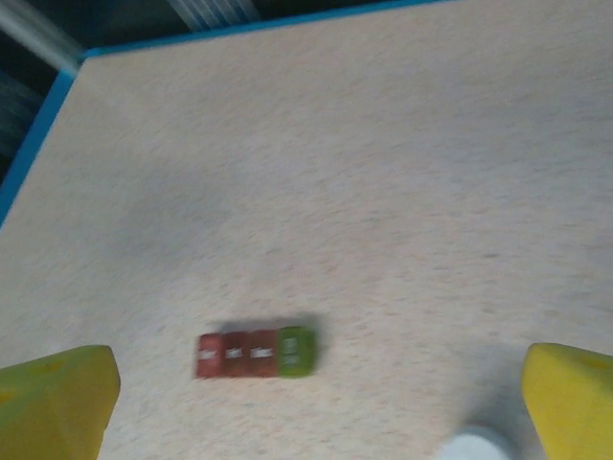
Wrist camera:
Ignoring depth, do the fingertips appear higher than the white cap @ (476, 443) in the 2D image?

Yes.

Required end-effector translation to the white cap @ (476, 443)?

The gripper-frame move from the fingertips to the white cap @ (476, 443) is 8.6 cm to the right, 13.4 cm down and 7.2 cm forward.

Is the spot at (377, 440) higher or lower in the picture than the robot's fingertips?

In the picture, the spot at (377, 440) appears lower than the robot's fingertips.

